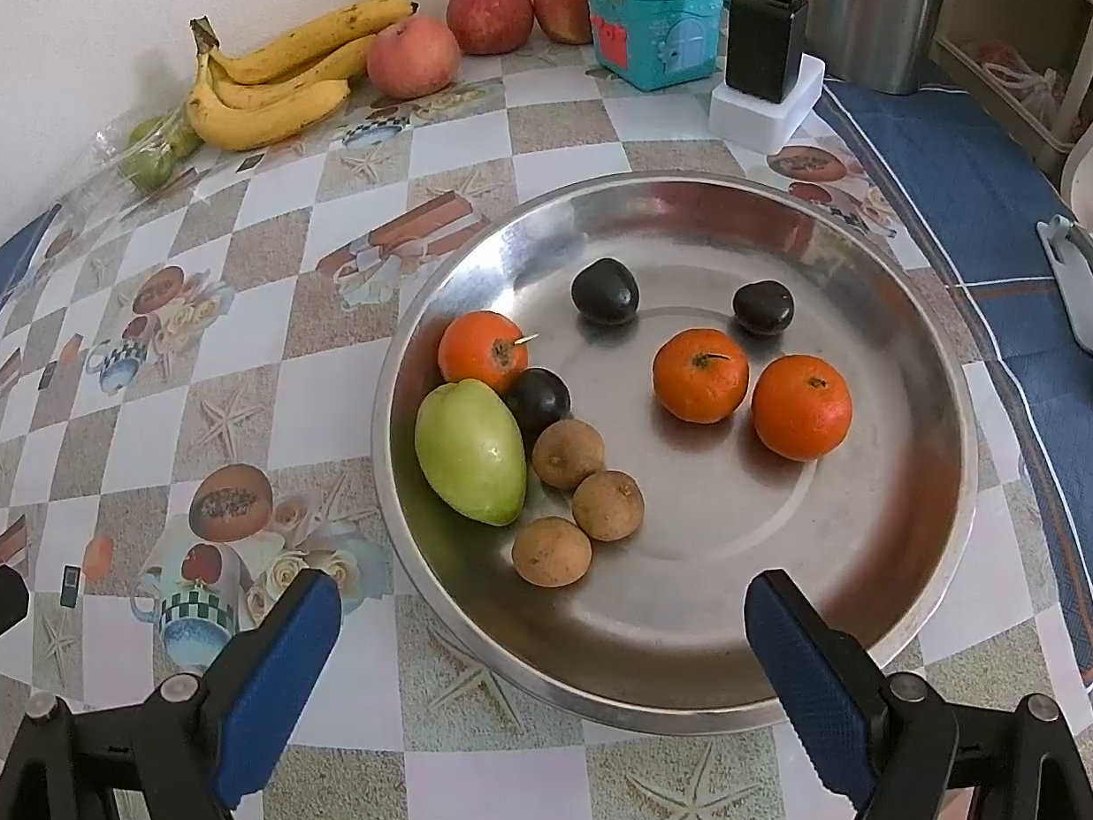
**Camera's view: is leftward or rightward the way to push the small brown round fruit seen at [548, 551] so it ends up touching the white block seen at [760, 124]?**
rightward

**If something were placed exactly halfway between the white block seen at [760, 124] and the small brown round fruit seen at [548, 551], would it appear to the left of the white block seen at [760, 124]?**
yes

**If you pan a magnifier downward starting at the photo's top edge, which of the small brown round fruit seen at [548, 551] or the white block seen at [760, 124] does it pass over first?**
the white block

